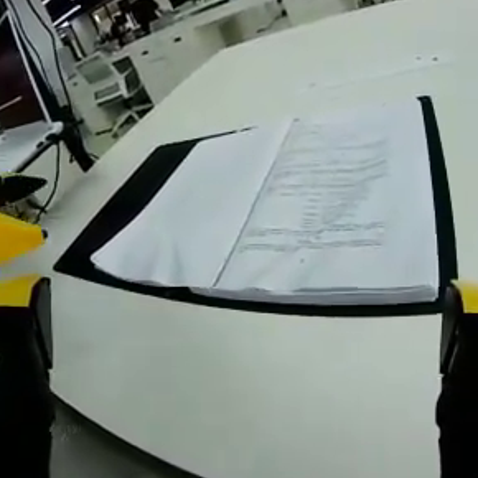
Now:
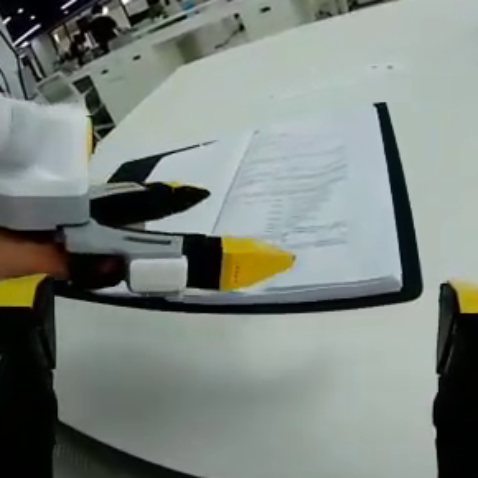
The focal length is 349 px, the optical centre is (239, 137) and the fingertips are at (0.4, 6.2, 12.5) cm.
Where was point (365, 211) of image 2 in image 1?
[404, 211]
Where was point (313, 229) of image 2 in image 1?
[350, 228]
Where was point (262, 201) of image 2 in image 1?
[299, 194]
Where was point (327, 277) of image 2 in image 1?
[360, 281]
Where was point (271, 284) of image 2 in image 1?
[301, 284]
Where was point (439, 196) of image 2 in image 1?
out of view
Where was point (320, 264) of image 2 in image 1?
[354, 266]
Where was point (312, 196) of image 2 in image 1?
[350, 192]
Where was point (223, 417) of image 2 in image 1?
[240, 420]
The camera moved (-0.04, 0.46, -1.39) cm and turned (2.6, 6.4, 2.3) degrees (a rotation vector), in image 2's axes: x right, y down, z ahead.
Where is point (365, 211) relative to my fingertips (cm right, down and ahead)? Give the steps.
Same point in image 1: (404, 211)
Lens distortion: too large to triangulate
Estimated depth ≈ 29.3 cm
Right of the camera ≈ 11.2 cm
Down from the camera ≈ 6.6 cm
Offset = (right, down, depth) − fingertips = (11.2, 6.6, 29.3) − (0.4, 6.2, 12.5) = (10.8, 0.4, 16.8) cm
Would the fingertips close on that exact spot? no
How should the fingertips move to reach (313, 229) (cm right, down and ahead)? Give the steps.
Same point in image 1: (350, 228)
Lens distortion: small
Without the rotation = (350, 228) rotated by (-2.6, -6.4, -2.3) degrees = (313, 238)
Shift in y = 238 − 229 = 9 px, too small to triangulate
Estimated depth ≈ 29.9 cm
Right of the camera ≈ 6.6 cm
Down from the camera ≈ 8.2 cm
Offset = (right, down, depth) − fingertips = (6.6, 8.2, 29.9) − (0.4, 6.2, 12.5) = (6.2, 2.0, 17.4) cm
Would the fingertips close on that exact spot? no
